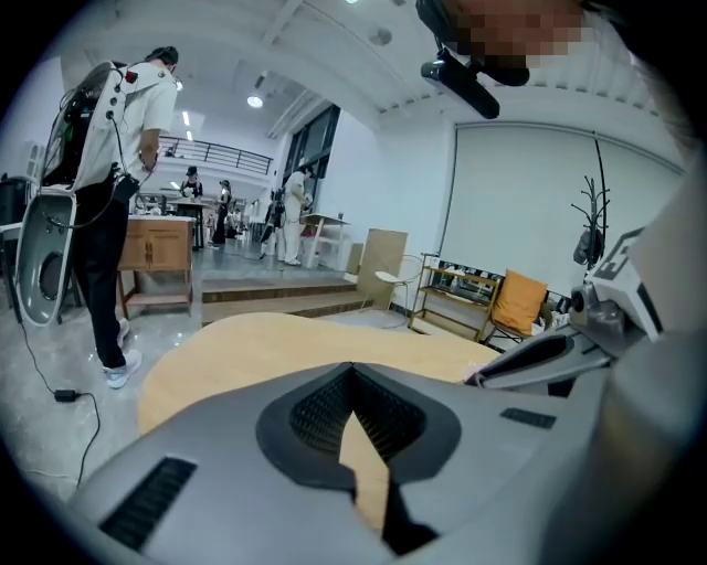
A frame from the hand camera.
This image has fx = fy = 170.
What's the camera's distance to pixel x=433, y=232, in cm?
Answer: That's 171.5 cm.
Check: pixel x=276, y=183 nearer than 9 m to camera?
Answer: yes
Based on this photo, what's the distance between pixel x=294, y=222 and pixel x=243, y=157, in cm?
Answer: Looks like 400.7 cm.
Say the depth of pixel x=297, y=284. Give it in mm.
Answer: 1791 mm from the camera.
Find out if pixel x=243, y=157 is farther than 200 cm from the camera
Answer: yes
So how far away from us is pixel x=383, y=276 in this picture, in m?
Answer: It's about 1.727 m away.
